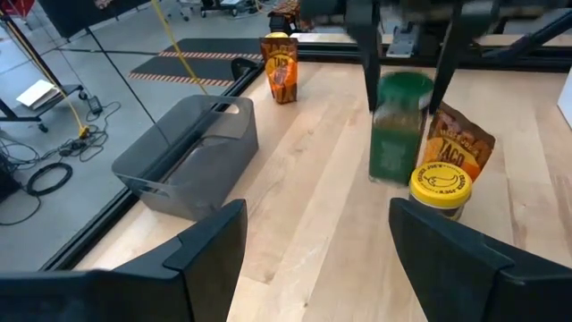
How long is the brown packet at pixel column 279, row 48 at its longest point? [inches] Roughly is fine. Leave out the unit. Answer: 5
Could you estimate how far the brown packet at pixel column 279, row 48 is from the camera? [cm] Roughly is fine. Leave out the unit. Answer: 54
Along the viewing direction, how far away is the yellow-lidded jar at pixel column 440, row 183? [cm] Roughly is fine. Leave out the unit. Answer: 25
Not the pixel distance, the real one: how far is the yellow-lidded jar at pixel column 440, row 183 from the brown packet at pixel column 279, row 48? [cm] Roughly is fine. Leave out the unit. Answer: 40
